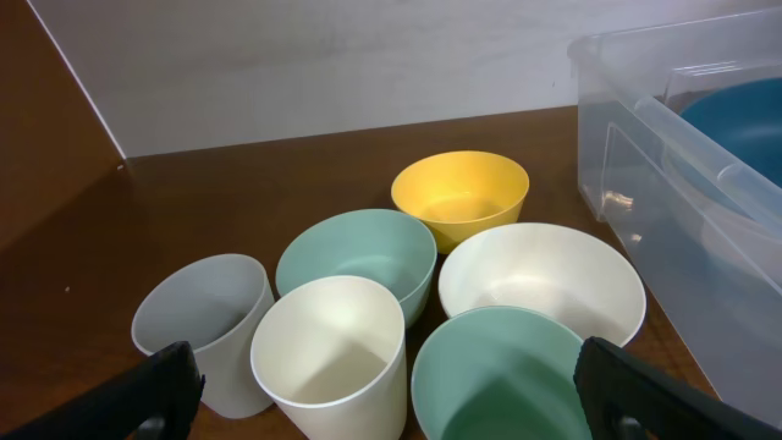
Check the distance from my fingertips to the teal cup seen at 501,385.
About 14.1 cm straight-line.
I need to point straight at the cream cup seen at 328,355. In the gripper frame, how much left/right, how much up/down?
It's 3.7 cm to the left and 10.2 cm down in the gripper's frame.
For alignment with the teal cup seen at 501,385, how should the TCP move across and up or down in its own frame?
In gripper coordinates, pointing the fingers straight at the teal cup seen at 501,385 calls for a shift of 5.9 cm to the right and 10.0 cm down.
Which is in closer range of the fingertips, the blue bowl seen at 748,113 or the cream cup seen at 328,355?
The closer one is the cream cup.
